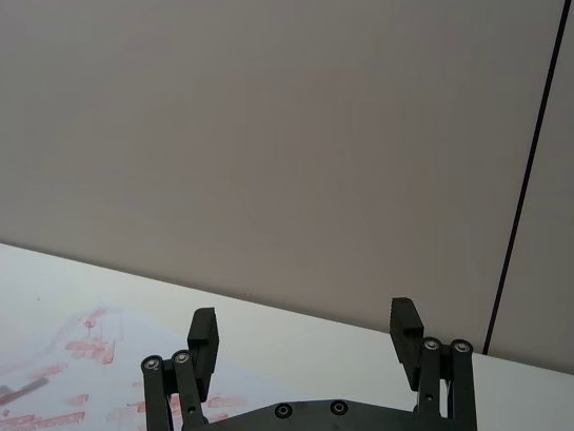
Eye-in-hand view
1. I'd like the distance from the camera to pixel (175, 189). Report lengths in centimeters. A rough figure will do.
49
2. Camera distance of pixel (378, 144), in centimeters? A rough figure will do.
39
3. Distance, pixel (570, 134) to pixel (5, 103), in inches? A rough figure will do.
25
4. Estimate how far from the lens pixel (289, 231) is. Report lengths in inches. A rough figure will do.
18
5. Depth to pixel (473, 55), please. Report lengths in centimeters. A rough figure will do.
33
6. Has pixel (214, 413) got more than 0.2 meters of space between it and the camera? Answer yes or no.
yes
